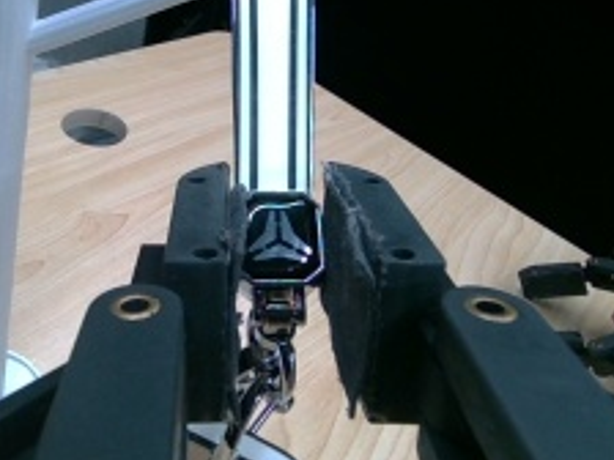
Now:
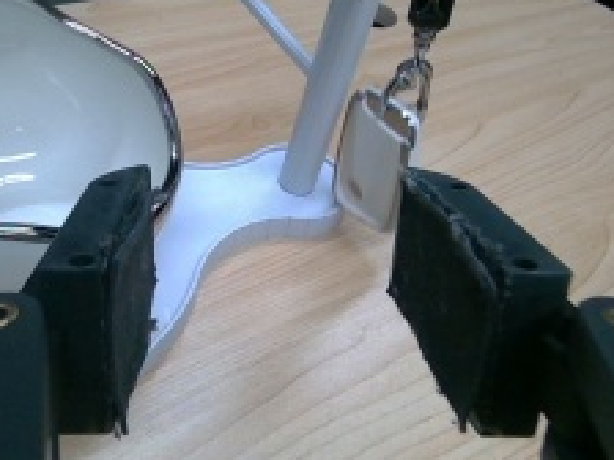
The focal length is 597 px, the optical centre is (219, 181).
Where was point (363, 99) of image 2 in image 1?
hidden
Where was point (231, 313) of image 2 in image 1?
out of view
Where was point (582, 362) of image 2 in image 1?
on the gripper
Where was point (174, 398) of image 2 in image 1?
out of view
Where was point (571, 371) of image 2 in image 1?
on the gripper
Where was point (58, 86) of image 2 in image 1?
out of view
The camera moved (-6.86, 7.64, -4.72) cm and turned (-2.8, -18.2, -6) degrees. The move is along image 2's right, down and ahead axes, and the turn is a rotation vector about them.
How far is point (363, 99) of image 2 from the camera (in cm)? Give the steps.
Match in image 1: hidden, so can't triangulate
Depth by eye: about 27.3 cm
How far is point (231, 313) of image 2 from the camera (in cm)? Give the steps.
Match in image 1: out of view, so can't triangulate
Depth by eye: about 27.4 cm
